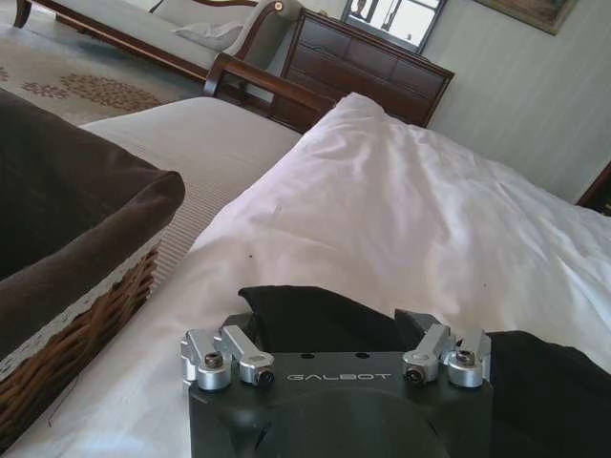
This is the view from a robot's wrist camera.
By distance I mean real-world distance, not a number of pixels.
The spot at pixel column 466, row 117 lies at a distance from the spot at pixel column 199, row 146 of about 2816 millimetres.
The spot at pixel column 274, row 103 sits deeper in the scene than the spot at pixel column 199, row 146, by 1939 millimetres.
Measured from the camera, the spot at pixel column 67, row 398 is 168 millimetres away.
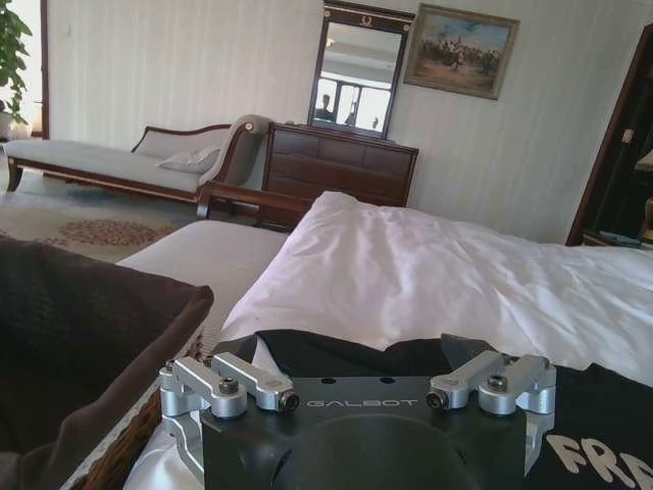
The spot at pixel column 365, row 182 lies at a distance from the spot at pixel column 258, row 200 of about 1571 millimetres.
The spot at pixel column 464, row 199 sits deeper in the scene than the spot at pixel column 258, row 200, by 1884 millimetres.
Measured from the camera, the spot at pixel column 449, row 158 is 3469 millimetres away.
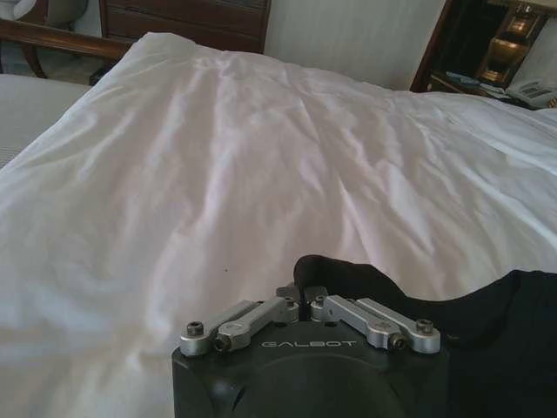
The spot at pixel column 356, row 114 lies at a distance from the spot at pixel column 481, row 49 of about 2811 millimetres.
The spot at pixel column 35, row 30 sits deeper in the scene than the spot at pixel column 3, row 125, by 276 millimetres.
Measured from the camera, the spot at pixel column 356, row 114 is 922 millimetres away.
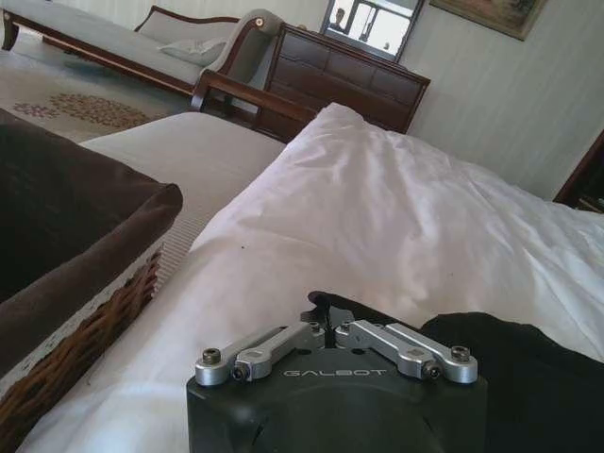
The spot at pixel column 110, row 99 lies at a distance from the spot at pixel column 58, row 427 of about 2862 millimetres.
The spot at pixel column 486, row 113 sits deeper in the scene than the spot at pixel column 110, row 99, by 568 millimetres.
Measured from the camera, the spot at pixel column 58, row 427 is 169 millimetres away.
